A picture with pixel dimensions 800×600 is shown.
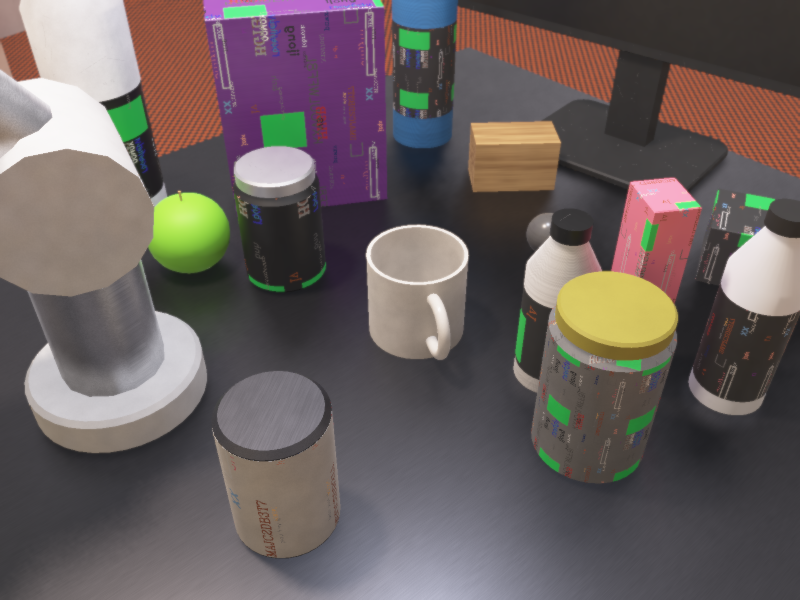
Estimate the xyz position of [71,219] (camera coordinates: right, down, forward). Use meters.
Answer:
(-0.202, -0.049, 0.472)

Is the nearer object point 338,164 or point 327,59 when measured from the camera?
point 327,59

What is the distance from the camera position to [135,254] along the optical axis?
0.51m

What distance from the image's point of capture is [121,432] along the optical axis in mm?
573

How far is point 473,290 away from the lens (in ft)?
2.43

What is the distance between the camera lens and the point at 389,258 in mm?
690

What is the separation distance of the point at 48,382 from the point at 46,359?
0.03 metres

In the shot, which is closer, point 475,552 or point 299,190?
point 475,552

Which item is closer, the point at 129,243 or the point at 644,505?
the point at 129,243

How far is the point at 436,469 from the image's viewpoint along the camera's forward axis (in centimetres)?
57.4

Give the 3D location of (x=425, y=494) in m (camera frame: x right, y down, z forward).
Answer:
(0.018, 0.141, 0.556)

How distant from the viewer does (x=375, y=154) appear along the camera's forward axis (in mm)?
830

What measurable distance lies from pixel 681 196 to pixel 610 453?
0.19m

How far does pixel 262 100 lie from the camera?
2.508ft

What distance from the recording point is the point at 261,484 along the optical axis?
18.19 inches

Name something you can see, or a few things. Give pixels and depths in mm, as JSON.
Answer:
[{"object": "bottle", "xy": [751, 316], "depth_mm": 555}, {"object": "jar", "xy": [280, 218], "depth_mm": 679}]

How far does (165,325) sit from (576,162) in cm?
52.0

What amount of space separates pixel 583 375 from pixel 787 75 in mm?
487
